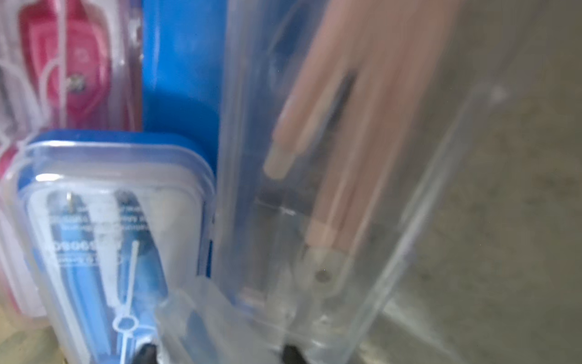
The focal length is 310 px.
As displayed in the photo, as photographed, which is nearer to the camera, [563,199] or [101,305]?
[563,199]

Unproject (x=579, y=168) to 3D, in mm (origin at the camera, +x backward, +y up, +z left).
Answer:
(-65, 2, -48)

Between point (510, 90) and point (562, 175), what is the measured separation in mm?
17

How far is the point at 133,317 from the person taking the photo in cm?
9.7

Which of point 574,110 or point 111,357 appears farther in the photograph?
point 111,357

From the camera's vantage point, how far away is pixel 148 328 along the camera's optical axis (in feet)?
0.327

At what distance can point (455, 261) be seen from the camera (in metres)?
0.084

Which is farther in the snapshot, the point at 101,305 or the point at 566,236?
the point at 101,305

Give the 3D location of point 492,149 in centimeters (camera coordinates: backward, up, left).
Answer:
(-7.2, 0.6, -3.9)

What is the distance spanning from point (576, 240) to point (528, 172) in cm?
1.4

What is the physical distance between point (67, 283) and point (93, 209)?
0.099 ft

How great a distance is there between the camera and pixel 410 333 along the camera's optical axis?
0.098 meters

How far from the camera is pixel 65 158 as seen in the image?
67mm

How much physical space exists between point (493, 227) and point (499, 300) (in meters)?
0.017

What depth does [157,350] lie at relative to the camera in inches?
3.40

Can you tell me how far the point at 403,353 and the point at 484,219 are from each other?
0.159 feet

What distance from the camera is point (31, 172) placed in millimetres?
64

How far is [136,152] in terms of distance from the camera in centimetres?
7.3

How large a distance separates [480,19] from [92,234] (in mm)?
100

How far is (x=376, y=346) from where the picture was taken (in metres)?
0.107

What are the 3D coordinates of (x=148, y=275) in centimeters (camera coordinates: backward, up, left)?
(-9.1, -2.8, 4.5)
